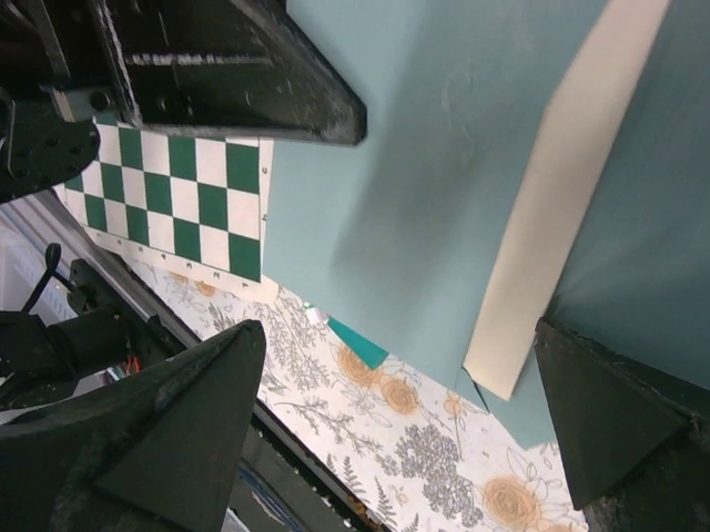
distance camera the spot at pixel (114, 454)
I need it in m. 0.077m
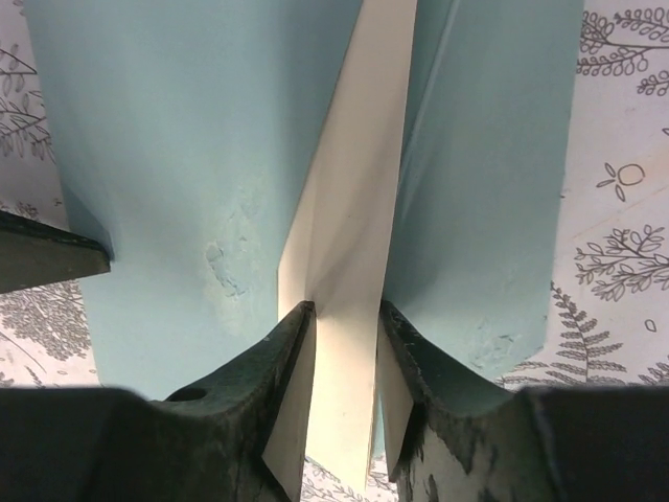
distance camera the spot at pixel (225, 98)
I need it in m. 0.125m
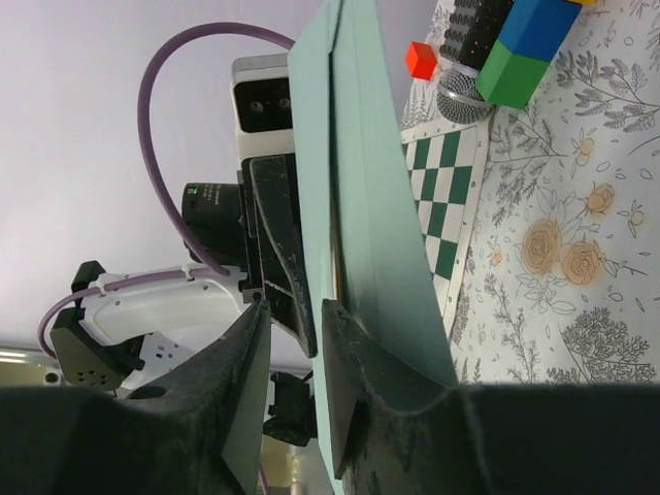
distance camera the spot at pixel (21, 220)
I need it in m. 0.770m
